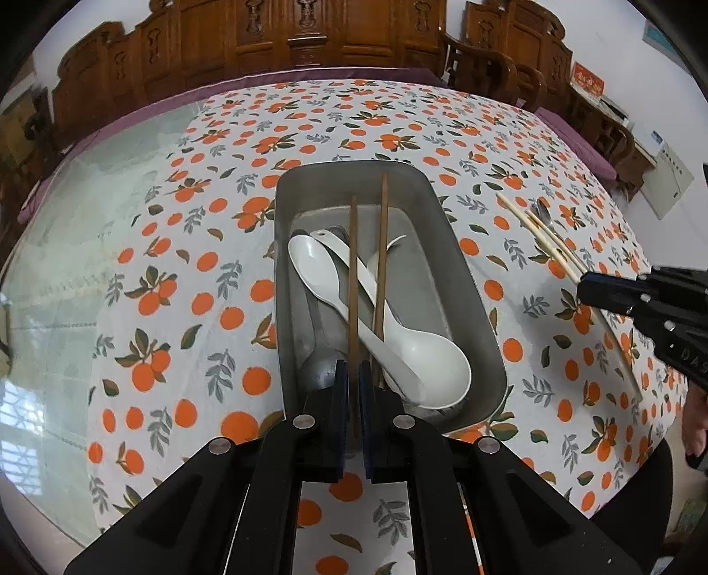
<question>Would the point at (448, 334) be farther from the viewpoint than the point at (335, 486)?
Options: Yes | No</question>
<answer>Yes</answer>
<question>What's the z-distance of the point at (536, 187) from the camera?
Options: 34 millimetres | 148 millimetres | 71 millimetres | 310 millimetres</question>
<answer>310 millimetres</answer>
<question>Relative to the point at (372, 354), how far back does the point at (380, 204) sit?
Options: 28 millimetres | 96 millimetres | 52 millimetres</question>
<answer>96 millimetres</answer>
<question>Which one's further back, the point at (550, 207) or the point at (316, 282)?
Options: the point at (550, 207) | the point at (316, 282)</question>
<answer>the point at (550, 207)</answer>
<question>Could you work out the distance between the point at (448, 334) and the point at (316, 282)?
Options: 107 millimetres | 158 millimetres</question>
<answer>107 millimetres</answer>
